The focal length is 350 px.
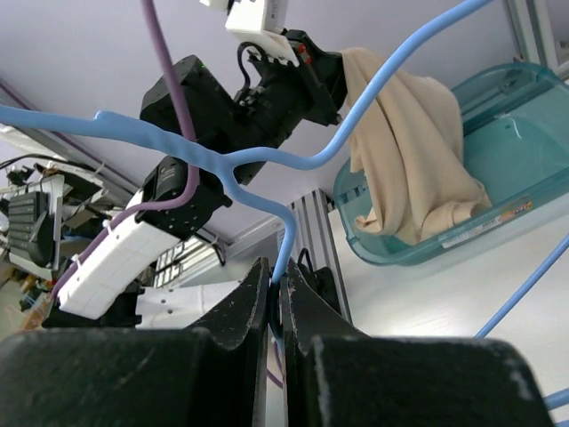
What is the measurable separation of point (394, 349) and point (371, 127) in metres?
0.450

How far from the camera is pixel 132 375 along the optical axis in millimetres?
31

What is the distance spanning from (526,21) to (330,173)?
409 millimetres

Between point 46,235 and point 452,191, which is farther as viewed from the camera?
point 46,235

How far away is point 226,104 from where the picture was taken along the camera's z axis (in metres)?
0.301

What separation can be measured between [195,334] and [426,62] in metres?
0.643

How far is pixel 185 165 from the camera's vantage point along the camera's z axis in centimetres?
33.9

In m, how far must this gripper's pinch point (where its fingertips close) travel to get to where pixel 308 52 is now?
0.236

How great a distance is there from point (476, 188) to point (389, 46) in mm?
263

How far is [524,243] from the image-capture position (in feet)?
1.553

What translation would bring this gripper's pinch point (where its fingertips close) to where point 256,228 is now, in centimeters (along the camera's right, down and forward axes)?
(-6.5, 0.9, 71.3)

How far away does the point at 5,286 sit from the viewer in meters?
3.553

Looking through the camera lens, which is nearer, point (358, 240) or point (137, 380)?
point (137, 380)

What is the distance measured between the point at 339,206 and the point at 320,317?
55.1cm

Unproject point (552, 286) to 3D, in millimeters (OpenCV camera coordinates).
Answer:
(334, 88, 428)

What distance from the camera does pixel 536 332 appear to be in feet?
1.364

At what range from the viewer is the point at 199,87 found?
0.279 metres

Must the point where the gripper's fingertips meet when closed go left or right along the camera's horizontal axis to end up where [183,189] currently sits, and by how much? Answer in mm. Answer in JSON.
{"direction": "left", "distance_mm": 91}

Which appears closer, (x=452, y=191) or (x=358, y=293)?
(x=452, y=191)

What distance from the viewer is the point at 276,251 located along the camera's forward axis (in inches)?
30.79

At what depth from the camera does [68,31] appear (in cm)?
51.2

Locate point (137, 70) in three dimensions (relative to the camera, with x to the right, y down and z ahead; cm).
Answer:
(-23.9, -23.7, 56.2)

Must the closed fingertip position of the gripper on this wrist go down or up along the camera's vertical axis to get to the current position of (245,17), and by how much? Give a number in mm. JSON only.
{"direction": "up", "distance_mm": 183}

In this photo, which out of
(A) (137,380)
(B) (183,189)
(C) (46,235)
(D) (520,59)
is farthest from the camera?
(C) (46,235)

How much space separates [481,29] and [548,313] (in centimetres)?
42.3

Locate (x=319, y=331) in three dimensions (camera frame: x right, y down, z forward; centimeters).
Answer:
(0.8, 2.5, 7.5)

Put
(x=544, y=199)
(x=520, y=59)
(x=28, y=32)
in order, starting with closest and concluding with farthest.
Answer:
(x=544, y=199) < (x=28, y=32) < (x=520, y=59)
